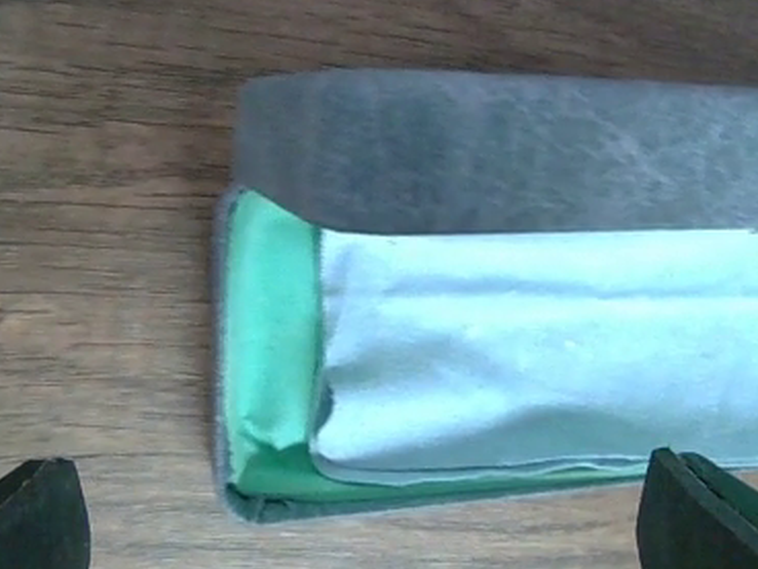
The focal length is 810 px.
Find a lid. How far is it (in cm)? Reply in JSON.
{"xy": [358, 150], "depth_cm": 8.3}
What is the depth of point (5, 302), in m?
0.150
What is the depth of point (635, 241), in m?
0.179
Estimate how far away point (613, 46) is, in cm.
18.6
